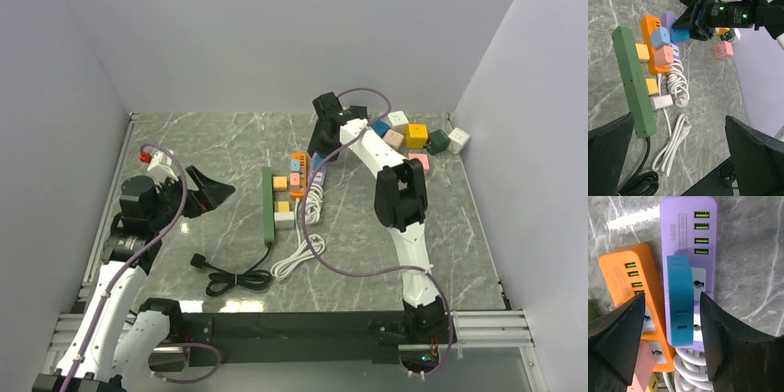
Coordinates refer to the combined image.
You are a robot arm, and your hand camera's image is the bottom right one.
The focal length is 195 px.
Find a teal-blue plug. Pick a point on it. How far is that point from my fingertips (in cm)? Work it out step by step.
Where the fingertips would meet: pixel (671, 298), depth ≈ 14.9 cm
Teal-blue plug: pixel (679, 299), depth ≈ 13.5 cm
Forward = object depth − fingertip depth = 13.5 − 14.9 = -1.4 cm
Right of the fingertips ≈ 0.6 cm
Down from the fingertips ≈ -0.1 cm
Total distance = √(forward² + right² + down²) = √((-1.4)² + 0.6² + (-0.1)²) = 1.5 cm
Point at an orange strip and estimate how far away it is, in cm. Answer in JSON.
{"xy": [622, 270], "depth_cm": 19.8}
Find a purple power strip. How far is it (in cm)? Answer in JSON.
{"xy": [689, 221], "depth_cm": 16.3}
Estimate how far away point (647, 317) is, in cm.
21.6
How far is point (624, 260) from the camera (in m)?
0.19
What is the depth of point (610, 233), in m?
0.22
